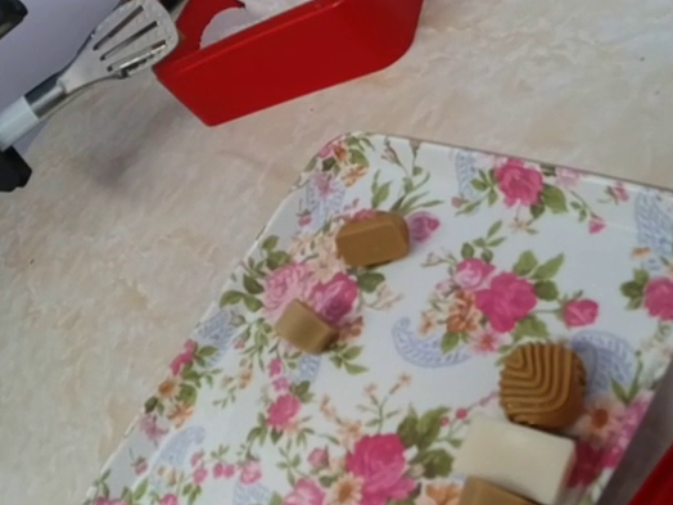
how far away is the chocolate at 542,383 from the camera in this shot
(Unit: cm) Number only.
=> 20.0
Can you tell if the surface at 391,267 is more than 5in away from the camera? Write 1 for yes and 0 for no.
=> 1
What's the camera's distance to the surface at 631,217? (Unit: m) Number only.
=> 0.229
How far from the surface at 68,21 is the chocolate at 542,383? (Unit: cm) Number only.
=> 77.8
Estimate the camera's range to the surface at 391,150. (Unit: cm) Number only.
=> 32.1
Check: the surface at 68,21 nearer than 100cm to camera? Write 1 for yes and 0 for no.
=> 1
